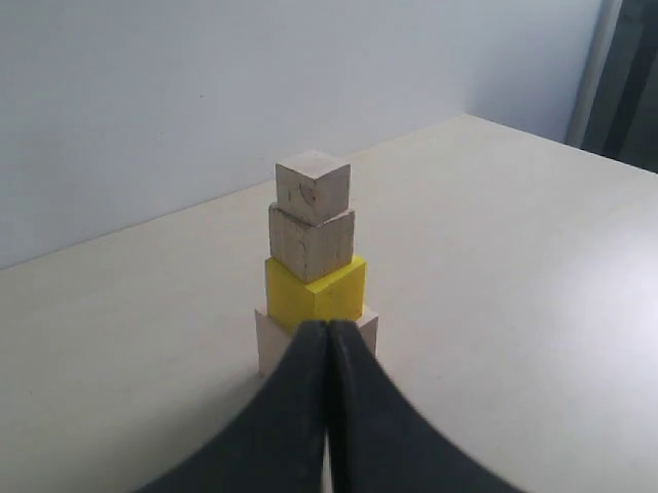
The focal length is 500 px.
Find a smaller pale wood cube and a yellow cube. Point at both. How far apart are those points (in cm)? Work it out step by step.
Smaller pale wood cube: at (312, 179), depth: about 34.9 cm
Yellow cube: at (334, 297), depth: about 40.1 cm
Offset in the image plane: about 9.1 cm
Depth offset = 40.1 - 34.9 = 5.2 cm
Total distance = sqrt(offset in the image plane^2 + depth offset^2) = sqrt(9.1^2 + 5.2^2) = 10.5 cm
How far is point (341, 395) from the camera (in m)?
0.087
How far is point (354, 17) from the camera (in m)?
0.824
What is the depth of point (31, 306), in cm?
57.6
